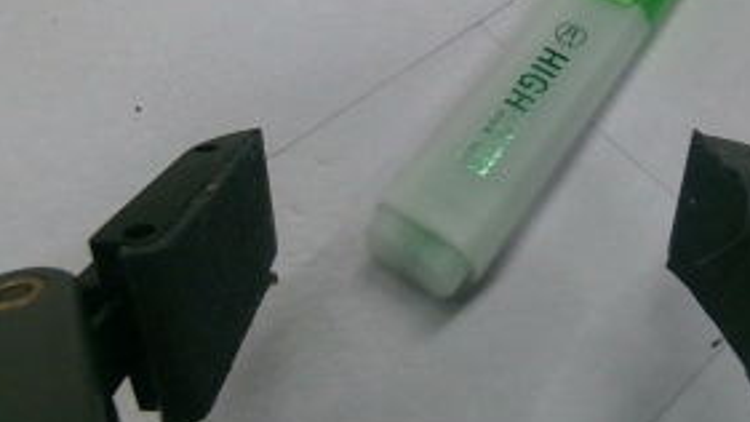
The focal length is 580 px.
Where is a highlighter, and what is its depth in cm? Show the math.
Location: (524, 105)
Endpoints: (497, 58), (586, 122)
Size in pixels = sqrt((586 - 497)^2 + (122 - 58)^2) = 110 px
True size: about 2.4 cm
Distance from the camera = focal length * true size / size in pixels = 580 * 2.4 / 110 = 12.7 cm
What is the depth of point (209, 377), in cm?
8.1
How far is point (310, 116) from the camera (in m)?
0.135
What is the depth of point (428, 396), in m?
0.109
